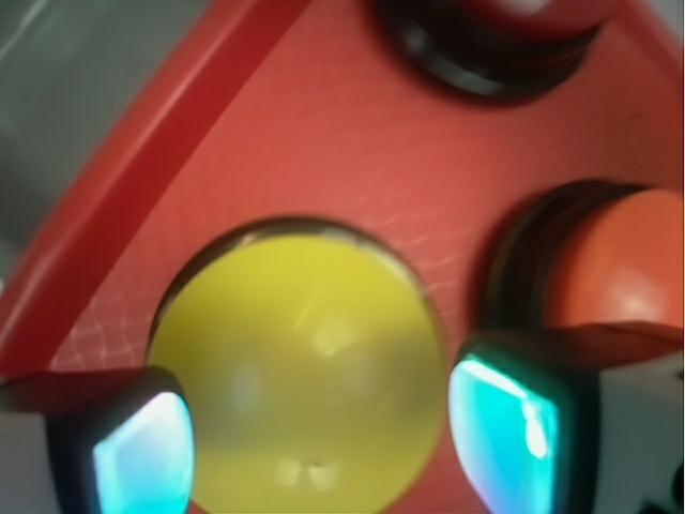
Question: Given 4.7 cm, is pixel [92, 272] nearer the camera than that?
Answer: no

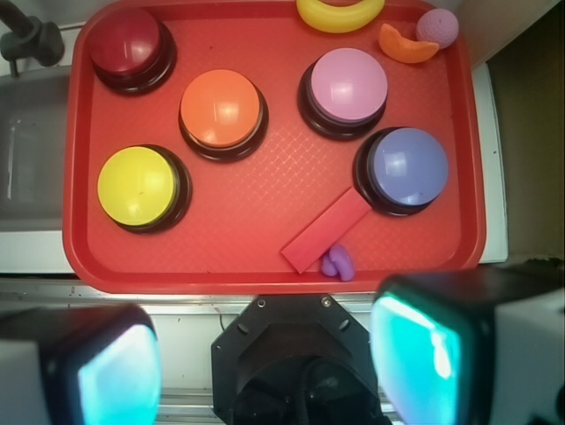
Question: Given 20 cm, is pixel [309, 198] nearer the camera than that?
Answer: no

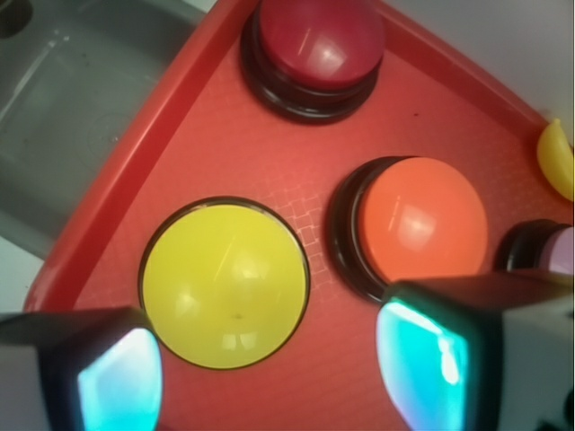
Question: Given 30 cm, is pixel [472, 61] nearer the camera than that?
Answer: yes

